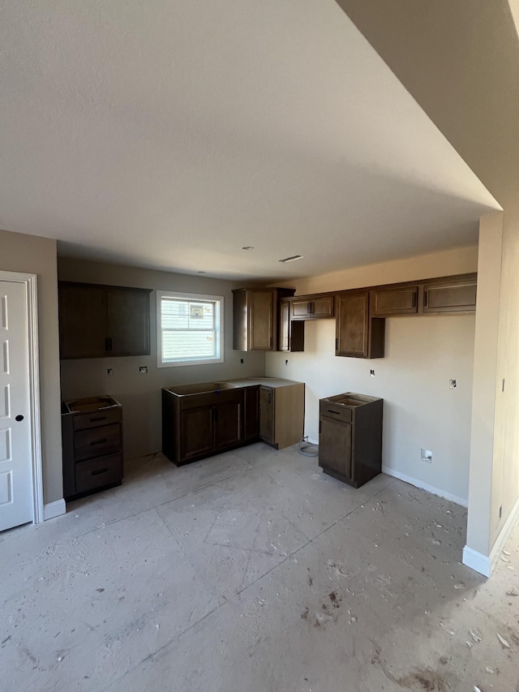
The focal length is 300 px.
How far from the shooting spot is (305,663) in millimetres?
1569

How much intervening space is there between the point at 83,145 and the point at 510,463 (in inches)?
148

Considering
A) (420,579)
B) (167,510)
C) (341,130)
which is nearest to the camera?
(341,130)

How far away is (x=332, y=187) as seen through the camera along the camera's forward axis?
1.67 metres

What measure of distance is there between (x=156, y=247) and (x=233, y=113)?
1.99 m

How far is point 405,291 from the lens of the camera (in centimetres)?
305

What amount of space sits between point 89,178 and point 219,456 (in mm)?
3424

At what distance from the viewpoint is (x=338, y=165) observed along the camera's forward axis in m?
1.44

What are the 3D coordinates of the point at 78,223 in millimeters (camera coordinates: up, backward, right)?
(924, -2279, -1368)

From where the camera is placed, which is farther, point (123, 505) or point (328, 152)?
point (123, 505)

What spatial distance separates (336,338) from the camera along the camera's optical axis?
3.77m

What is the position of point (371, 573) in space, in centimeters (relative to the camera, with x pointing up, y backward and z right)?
(-161, -213, 79)

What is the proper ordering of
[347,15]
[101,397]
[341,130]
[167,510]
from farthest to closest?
[101,397] → [167,510] → [341,130] → [347,15]

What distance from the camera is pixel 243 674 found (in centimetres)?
152

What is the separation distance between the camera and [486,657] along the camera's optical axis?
5.27 ft

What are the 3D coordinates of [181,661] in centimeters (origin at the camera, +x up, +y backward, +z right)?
(-164, -157, -41)

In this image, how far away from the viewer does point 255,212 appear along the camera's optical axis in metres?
2.03

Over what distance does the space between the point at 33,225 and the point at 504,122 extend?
10.4 feet

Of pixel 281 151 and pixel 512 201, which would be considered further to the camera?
pixel 512 201

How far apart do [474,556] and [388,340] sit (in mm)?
2119

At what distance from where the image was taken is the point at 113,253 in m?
3.13

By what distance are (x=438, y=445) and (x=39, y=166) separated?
3.92m
